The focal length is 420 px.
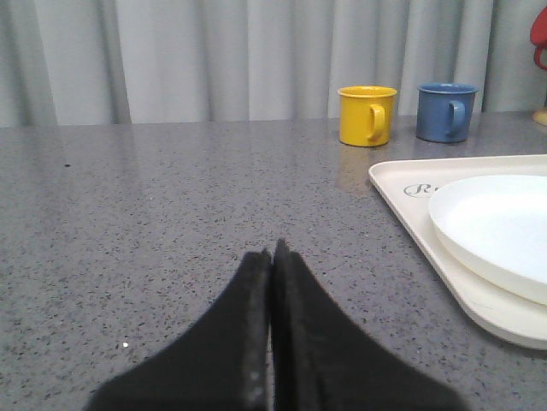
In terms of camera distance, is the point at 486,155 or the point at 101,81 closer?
the point at 486,155

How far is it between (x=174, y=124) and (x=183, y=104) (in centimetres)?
3.8

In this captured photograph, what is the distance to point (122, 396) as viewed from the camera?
0.182ft

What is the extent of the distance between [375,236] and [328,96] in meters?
0.422

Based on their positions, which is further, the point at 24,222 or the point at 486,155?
the point at 486,155

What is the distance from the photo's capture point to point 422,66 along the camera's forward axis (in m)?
0.688

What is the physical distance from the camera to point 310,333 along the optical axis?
0.075 m

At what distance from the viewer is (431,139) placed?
1.885 feet

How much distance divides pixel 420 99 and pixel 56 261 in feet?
1.590

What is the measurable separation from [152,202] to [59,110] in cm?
39.4

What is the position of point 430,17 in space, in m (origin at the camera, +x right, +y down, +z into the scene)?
(0.244, -0.264, 0.661)

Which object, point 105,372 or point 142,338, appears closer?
point 105,372

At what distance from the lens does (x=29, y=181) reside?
46.8 cm

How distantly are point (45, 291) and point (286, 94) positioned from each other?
0.506 meters

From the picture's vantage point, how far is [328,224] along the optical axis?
34.9 centimetres

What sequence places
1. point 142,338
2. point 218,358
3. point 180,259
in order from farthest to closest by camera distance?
point 180,259 → point 142,338 → point 218,358

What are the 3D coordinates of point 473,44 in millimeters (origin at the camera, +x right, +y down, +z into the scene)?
(320, -227, 677)

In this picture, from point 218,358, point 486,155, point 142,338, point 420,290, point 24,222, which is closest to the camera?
point 218,358

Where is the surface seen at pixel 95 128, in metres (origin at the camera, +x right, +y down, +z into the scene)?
(-0.296, -0.095, 0.698)

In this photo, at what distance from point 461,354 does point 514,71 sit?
2.086 ft

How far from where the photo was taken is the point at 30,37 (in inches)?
25.96

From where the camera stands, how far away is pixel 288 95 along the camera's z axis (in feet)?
2.290

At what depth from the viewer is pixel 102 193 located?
1.415 feet
